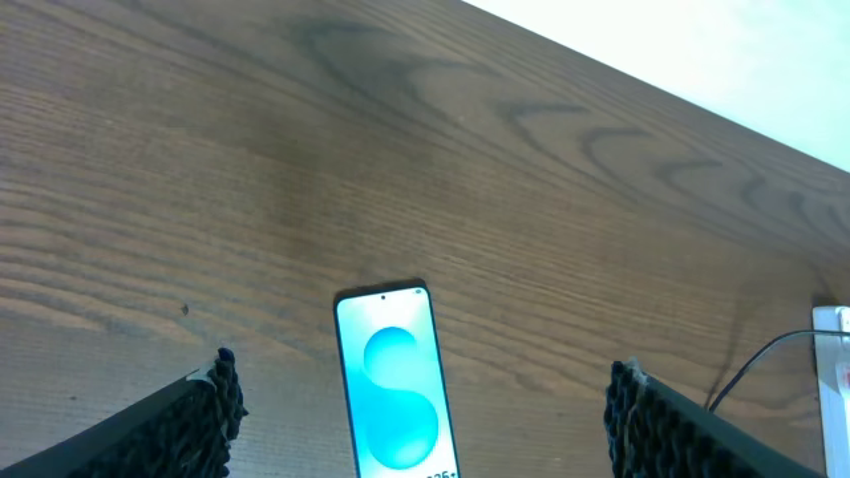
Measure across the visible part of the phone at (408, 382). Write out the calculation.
True span ≈ 7.3 cm
Opposite edges: (346, 392), (443, 377)
Span in the image = √((443 − 346)² + (392 − 377)²) = 98 px
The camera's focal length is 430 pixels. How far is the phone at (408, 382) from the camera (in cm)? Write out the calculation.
Depth = focal length × true span / span in the image = 430 × 7.3 / 98 = 32.0 cm
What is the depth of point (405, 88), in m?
0.38
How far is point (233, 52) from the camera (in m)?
0.33
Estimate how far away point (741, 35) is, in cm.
41.1
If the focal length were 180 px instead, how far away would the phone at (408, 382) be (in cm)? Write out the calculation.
Depth = focal length × true span / span in the image = 180 × 7.3 / 98 = 13.4 cm
